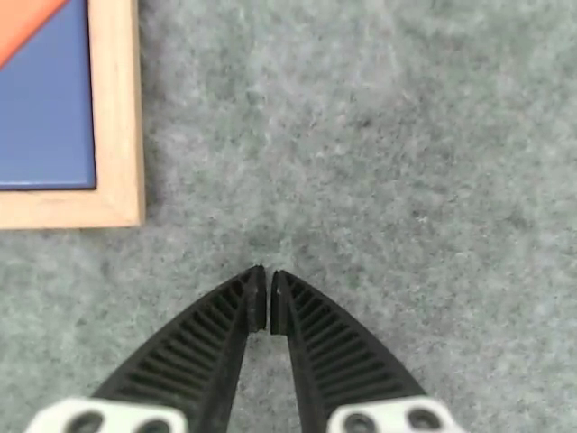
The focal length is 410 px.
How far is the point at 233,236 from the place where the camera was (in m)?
0.12

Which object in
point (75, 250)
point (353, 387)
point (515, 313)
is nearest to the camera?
point (353, 387)

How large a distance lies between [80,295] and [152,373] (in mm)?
42

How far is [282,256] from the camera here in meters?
0.12

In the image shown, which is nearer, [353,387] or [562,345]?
[353,387]

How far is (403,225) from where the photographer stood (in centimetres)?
12.9

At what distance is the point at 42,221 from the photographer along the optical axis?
108 millimetres

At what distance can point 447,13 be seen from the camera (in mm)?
124

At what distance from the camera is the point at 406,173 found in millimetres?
128

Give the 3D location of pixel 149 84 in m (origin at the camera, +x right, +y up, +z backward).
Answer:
(-0.037, 0.035, -0.113)

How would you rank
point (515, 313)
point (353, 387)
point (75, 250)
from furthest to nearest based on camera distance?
point (515, 313), point (75, 250), point (353, 387)

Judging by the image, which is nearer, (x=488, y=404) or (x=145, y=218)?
(x=145, y=218)

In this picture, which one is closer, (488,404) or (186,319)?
(186,319)

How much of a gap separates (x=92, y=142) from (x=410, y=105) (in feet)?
0.30

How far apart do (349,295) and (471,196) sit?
5.1 cm

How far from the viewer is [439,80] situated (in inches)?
4.95

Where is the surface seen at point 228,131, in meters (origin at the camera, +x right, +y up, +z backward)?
(-0.016, 0.023, -0.117)

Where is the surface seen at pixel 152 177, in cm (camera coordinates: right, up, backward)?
(-3.7, 1.0, -11.6)

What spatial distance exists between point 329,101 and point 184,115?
0.139 ft

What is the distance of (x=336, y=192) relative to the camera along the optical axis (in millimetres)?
125

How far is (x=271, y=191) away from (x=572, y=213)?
0.10 metres

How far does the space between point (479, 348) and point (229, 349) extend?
0.09 meters

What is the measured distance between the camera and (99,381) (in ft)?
0.40
